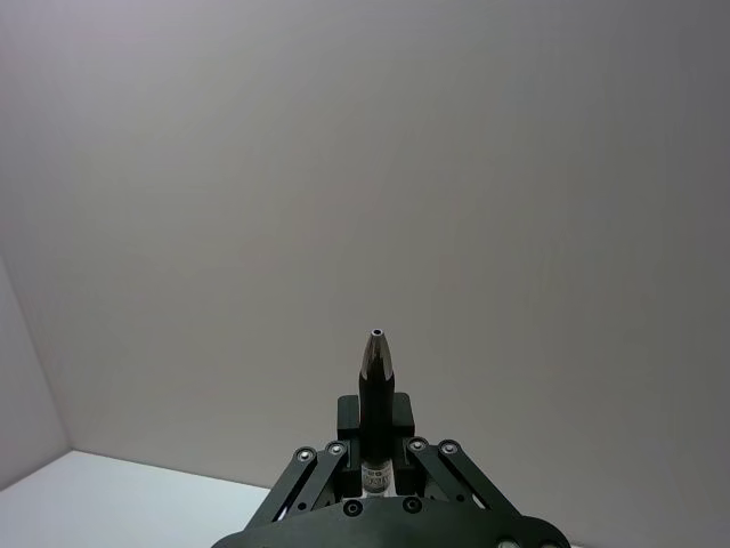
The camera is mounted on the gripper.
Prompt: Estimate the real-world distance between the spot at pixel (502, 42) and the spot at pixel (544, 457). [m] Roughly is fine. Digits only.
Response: 0.33

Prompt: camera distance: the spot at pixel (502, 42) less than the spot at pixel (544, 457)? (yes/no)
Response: Yes

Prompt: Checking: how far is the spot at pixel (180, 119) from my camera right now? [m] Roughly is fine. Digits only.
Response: 0.46

